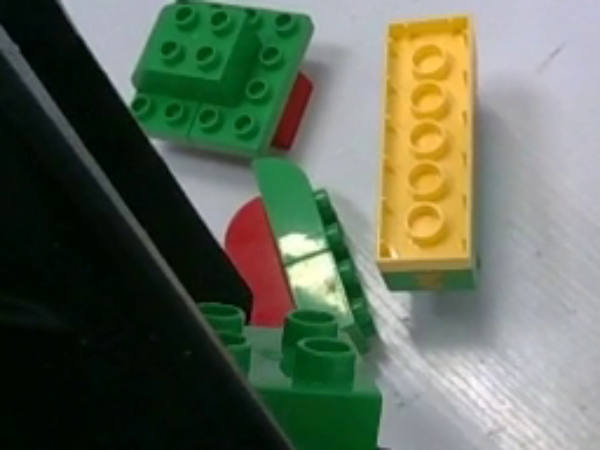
Input: If a visual-servo error is the green four-stud brick near (x=322, y=413)'s pixel position minus the yellow brick near (x=427, y=148)'s, does the x part of that error point left or right?
Output: left
Input: Measuring in pixels up from the bottom edge of the photo, is the yellow brick near (x=427, y=148) at a lesser height than the green four-stud brick near (x=322, y=413)?
Output: no
Input: Suppose a leash fixed at the camera lets a toy go as far as the green four-stud brick near (x=322, y=413) at most. Could the toy get to the yellow brick near (x=427, y=148)?
Output: no
Input: If two balls were rolled at equal speed straight from the camera, one to the yellow brick near (x=427, y=148) and one to the green four-stud brick near (x=322, y=413), which object would be hit later, the yellow brick near (x=427, y=148) or the green four-stud brick near (x=322, y=413)?
Output: the yellow brick
Input: A hand sweeping in sideways from the right side of the frame would come level with which one first, the yellow brick near (x=427, y=148) or the green four-stud brick near (x=322, y=413)?
Output: the yellow brick
